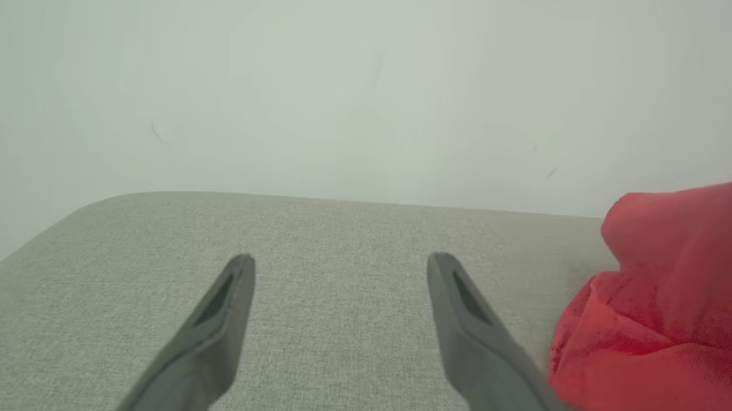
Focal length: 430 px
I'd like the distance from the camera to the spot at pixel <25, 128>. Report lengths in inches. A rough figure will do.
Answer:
25
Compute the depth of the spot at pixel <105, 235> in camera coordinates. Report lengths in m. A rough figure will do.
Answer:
0.39
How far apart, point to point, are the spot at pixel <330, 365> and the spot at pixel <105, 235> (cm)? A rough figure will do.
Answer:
28
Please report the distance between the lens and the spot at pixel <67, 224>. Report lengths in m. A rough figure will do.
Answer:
0.42
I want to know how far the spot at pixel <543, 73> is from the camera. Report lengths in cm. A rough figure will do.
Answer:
62
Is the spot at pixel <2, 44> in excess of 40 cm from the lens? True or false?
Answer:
True
